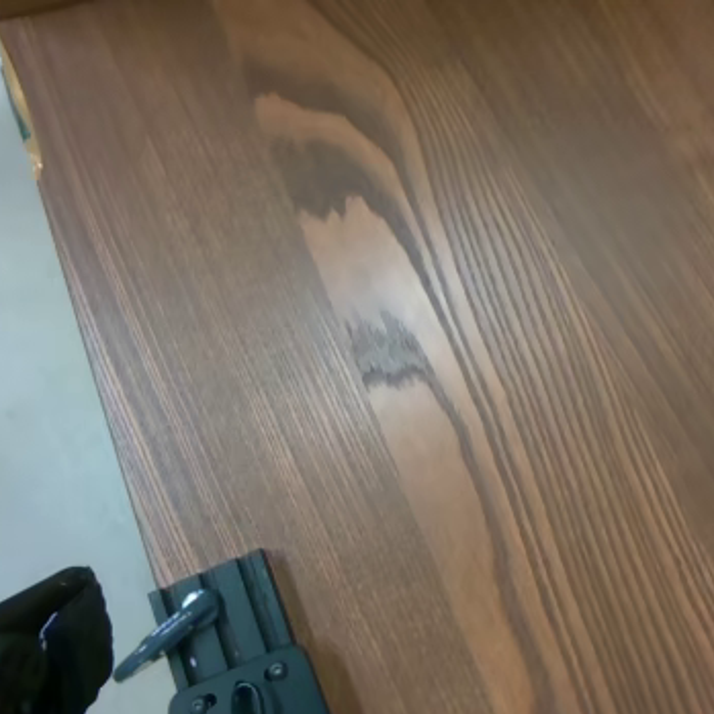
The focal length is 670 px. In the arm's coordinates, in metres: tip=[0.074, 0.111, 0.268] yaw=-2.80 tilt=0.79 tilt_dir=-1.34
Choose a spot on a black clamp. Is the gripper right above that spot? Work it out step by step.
Black clamp: pixel (238, 663)
Spot straight below the gripper: (370, 595)
Offset right in the image ≈ -0.066 m
Offset up in the image ≈ -0.034 m
Image right, in the arm's axes = (cos(yaw), sin(yaw)) = (cos(-2.80), sin(-2.80)) = (-0.942, -0.335)
Image up, in the arm's axes = (-sin(yaw), cos(yaw)) = (0.335, -0.942)
Move = offset right × image right + offset up × image up = -0.066 × (-0.942, -0.335) + (-0.034) × (0.335, -0.942) = (0.051, 0.054) m
New position = tip + move = (0.074, 0.111) + (0.051, 0.054) = (0.125, 0.165) m
Length of the move = √(0.051² + 0.054²) = 0.074 m
Lined up (within 0.02 m)? 0.074 ≥ 0.02, so no
